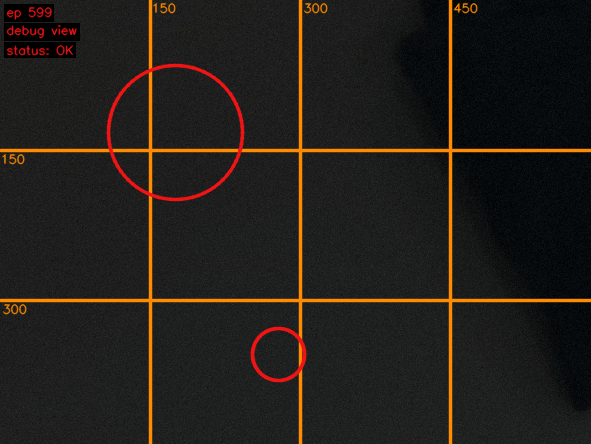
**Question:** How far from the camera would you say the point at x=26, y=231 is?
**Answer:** Roughly 569 millimetres.

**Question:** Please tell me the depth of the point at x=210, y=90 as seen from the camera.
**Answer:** Roughly 587 millimetres.

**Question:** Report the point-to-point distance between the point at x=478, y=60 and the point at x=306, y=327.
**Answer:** Roughly 132 millimetres.

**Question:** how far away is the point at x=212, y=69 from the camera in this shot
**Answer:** Roughly 590 millimetres.

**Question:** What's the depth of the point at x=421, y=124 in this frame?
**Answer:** Roughly 576 millimetres.

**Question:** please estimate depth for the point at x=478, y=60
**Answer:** Roughly 534 millimetres.

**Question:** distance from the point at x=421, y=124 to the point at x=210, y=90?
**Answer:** Roughly 95 millimetres.

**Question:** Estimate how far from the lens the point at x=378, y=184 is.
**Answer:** Roughly 569 millimetres.

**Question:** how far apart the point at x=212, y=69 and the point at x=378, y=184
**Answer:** Roughly 92 millimetres.

